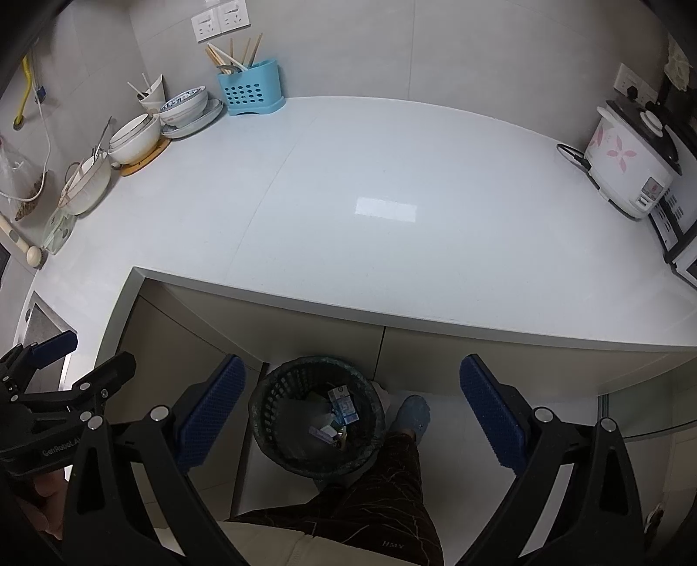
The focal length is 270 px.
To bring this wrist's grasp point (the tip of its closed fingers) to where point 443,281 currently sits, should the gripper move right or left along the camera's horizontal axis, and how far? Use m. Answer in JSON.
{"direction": "right", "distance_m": 0.099}

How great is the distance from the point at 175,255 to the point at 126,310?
0.458ft

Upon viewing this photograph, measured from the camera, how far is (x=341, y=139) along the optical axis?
44.3 centimetres

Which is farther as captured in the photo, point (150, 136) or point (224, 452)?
point (224, 452)

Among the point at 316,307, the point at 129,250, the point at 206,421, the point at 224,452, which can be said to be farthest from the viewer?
the point at 224,452

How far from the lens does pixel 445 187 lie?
37.1cm

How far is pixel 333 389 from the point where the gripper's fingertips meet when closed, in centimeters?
60.8

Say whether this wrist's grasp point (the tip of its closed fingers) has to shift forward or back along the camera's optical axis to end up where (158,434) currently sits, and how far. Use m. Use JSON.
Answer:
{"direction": "back", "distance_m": 0.077}

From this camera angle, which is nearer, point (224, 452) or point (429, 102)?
point (429, 102)

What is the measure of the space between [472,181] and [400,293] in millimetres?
241

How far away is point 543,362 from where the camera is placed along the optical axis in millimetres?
372

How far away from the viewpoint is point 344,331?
1.372ft

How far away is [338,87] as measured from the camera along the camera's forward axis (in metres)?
0.53

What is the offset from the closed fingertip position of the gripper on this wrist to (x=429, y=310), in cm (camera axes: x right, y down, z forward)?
(7.8, -0.8, 14.9)

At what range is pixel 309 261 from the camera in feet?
1.03

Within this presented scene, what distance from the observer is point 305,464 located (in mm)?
478

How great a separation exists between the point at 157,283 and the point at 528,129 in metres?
0.91

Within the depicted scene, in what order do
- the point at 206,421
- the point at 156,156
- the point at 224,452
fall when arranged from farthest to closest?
the point at 224,452
the point at 156,156
the point at 206,421

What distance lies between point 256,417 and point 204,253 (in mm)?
381

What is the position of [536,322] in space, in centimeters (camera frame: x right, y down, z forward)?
(21.5, 4.6, 26.5)

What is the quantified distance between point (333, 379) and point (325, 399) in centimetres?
9.9

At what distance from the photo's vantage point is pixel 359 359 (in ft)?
1.83

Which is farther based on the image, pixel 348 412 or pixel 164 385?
pixel 348 412

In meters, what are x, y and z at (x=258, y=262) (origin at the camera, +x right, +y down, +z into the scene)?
(-0.118, -0.027, 0.316)

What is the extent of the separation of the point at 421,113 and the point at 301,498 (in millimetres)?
1290

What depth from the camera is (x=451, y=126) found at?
0.47 m

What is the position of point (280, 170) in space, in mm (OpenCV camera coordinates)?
(-122, -186, 404)
